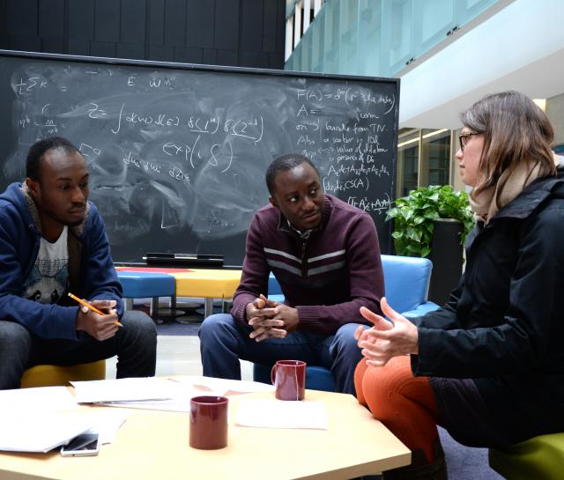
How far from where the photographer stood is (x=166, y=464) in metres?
1.10

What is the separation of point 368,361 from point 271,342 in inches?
32.3

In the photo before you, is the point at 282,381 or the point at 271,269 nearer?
the point at 282,381

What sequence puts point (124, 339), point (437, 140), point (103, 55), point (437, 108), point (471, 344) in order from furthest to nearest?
1. point (103, 55)
2. point (437, 140)
3. point (437, 108)
4. point (124, 339)
5. point (471, 344)

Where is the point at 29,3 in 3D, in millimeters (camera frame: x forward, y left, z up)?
(9789, 3905, 3666)

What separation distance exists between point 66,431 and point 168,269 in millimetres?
3331

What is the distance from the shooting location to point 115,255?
4676mm

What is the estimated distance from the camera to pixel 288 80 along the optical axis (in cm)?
465

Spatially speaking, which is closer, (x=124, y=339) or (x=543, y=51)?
(x=124, y=339)

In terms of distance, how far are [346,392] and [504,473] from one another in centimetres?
58

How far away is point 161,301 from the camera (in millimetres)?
6164

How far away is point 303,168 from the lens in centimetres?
226

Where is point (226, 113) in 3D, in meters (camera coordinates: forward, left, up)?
(4.66, 0.41, 0.93)

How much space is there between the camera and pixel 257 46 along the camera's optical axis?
10391mm

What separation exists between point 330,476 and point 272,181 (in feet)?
4.51

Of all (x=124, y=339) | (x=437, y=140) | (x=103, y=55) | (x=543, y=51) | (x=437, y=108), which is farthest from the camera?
(x=103, y=55)

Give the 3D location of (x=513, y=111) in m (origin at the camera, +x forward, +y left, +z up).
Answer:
(1.46, -0.53, 0.30)

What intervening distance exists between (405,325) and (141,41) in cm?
960

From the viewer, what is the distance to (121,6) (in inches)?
392

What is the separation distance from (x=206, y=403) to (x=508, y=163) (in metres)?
0.86

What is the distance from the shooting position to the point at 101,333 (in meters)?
2.00

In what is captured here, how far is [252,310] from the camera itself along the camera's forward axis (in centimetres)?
211
